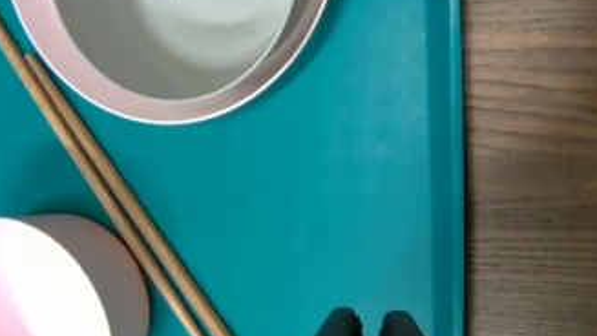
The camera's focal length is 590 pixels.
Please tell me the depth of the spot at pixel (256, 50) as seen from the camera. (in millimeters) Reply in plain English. Around 284 mm.
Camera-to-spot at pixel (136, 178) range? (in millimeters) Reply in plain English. 340 mm or so.
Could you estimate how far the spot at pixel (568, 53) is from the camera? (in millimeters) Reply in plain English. About 243 mm.
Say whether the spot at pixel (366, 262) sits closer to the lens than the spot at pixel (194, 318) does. yep
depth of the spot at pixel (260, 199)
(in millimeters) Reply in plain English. Somewhere near 312 mm.
